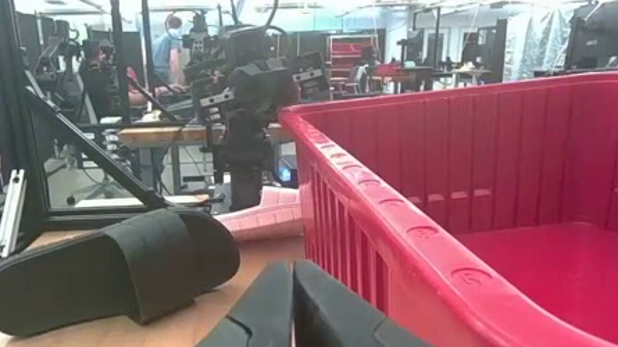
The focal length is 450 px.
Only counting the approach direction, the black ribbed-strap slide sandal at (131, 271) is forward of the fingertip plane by 300 millimeters.
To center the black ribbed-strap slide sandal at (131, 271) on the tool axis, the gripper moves 130 millimeters to the left and 157 millimeters down.
